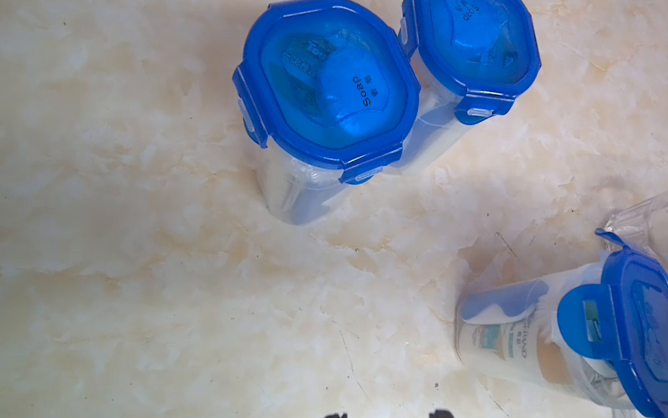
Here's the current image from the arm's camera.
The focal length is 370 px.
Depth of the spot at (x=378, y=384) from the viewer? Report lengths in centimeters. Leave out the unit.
28.7
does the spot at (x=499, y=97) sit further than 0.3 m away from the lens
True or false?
false
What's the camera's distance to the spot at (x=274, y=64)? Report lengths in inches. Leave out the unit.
7.0
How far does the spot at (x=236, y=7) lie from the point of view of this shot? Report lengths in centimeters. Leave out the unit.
34.5
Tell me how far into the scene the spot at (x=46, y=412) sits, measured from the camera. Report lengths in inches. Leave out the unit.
9.7
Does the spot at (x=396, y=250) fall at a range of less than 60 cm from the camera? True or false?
true
